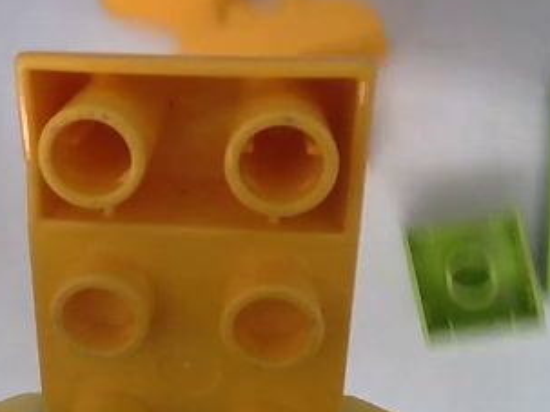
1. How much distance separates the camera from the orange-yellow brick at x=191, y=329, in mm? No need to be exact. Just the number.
71
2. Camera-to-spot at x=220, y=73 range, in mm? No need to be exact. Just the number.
63
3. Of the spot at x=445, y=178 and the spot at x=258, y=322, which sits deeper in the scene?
spot at x=445, y=178
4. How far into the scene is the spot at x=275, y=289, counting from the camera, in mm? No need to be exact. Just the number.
65
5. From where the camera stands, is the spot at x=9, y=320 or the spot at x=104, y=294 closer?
spot at x=104, y=294
